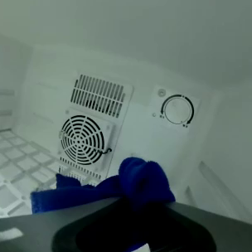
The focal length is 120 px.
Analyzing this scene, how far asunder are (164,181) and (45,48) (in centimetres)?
28.4

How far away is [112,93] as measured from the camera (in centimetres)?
18.4

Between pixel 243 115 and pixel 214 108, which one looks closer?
pixel 243 115

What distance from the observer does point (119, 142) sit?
186 millimetres

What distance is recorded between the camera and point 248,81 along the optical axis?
8.5 centimetres

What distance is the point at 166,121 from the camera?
0.553ft

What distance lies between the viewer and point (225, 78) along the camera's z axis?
0.11 meters

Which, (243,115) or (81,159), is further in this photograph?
(81,159)

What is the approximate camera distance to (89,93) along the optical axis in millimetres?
192

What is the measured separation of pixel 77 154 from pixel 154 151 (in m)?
0.12

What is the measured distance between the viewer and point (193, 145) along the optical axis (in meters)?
0.16

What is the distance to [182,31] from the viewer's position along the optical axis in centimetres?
7.5

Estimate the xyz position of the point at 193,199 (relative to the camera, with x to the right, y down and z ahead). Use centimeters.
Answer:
(7.9, 8.7, 12.1)

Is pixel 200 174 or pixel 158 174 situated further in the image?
pixel 200 174

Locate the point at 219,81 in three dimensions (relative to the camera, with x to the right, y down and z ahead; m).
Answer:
(0.109, -0.055, 0.122)

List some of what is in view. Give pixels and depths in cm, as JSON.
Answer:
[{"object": "round dial", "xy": [177, 108], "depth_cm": 16.3}, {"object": "round fan grille", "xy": [85, 139], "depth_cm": 18.7}, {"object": "crumpled blue cloth", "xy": [138, 180], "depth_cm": 9.6}]

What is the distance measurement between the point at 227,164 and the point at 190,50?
0.361 ft
